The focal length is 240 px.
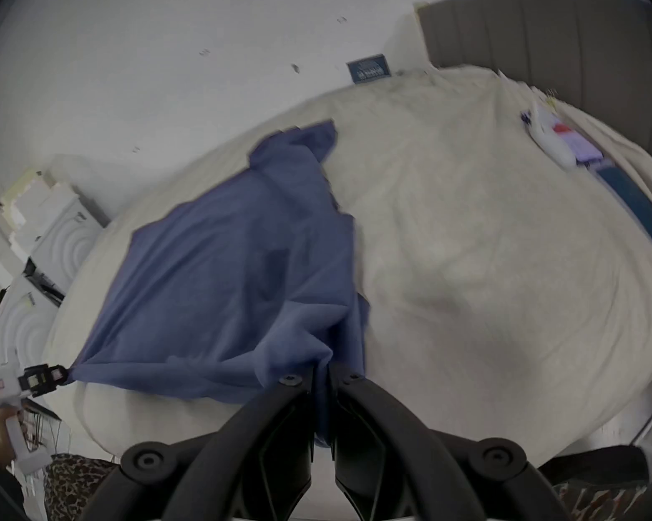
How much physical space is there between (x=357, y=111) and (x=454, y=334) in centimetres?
56.0

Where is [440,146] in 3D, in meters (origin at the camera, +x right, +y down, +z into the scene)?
(0.167, -0.166, 0.295)

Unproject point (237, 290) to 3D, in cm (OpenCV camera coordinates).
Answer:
(-9.6, 3.2, 24.6)

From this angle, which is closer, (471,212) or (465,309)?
(465,309)

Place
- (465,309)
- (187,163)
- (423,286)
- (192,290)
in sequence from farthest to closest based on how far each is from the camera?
1. (187,163)
2. (192,290)
3. (423,286)
4. (465,309)

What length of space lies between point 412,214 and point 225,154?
0.736 metres

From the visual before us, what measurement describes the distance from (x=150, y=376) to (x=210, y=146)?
1.188 m

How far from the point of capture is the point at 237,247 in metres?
0.294

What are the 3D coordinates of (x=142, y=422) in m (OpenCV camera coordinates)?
(-0.219, 0.193, 0.181)

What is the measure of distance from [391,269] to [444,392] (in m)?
0.113

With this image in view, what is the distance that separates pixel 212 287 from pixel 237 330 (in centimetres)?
8.4

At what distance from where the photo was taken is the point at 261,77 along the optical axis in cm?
83.8

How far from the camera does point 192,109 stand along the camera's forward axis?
887 mm

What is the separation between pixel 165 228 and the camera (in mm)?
429

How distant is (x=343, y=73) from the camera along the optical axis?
0.855 metres

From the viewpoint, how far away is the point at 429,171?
27.2 cm

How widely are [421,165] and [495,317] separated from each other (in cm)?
21.8

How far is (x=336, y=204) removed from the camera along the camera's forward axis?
29.5cm

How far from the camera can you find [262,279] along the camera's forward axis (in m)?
0.249

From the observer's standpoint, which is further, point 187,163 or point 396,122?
point 187,163

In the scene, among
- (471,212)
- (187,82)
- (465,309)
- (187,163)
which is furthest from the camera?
(187,163)

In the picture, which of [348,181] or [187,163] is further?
[187,163]

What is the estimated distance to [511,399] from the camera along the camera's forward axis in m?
0.110
